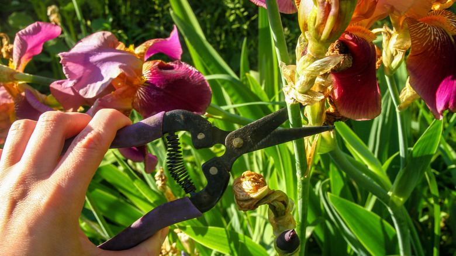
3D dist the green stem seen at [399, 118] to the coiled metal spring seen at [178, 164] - 8 inches
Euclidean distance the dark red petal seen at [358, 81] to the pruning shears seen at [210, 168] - 5 inches
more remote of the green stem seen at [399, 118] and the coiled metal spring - The green stem
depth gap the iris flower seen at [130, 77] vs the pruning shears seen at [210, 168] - 3 inches
